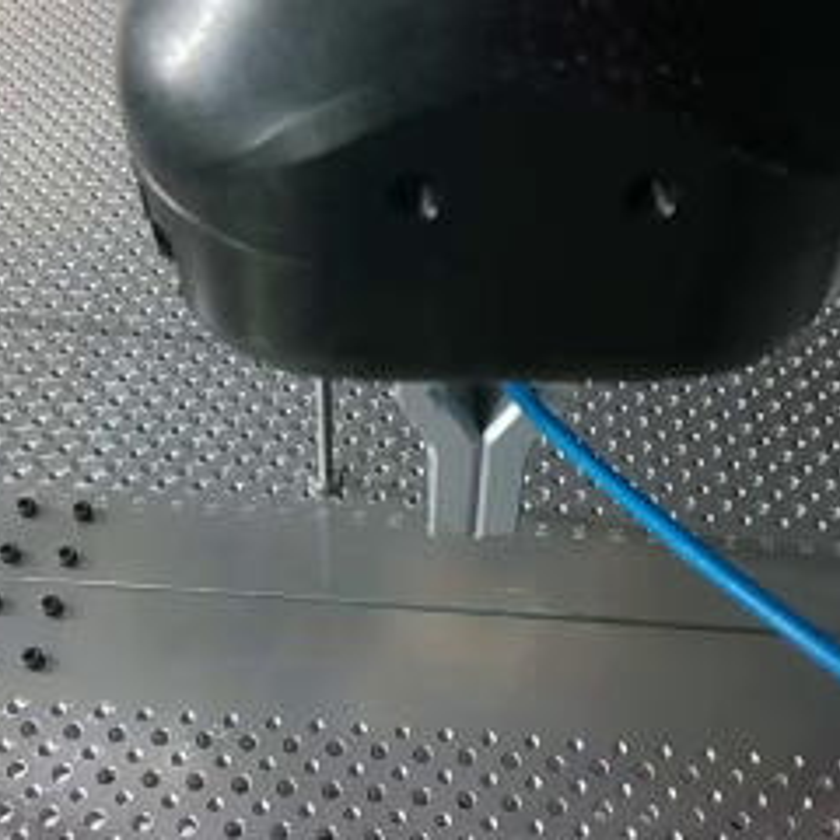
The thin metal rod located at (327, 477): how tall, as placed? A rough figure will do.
5 cm.
